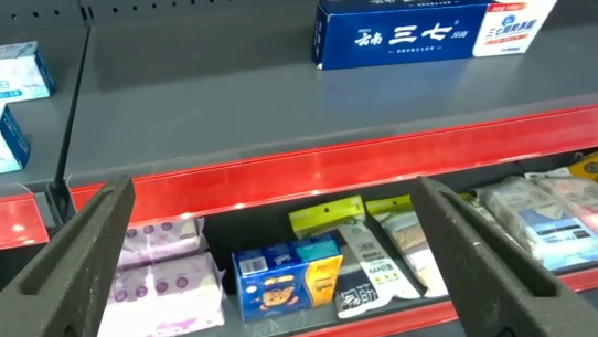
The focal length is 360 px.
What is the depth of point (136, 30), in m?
0.476
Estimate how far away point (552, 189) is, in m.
0.800
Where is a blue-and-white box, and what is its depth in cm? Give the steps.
Position in the image: (374, 31)
Edge pixels: (314, 33), (536, 33)
Span in the image = 536 − 314 = 222 px
Real span ≈ 23.4 cm
Depth = focal length × real span / span in the image = 360 × 23.4 / 222 = 37.9 cm
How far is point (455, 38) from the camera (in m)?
0.369
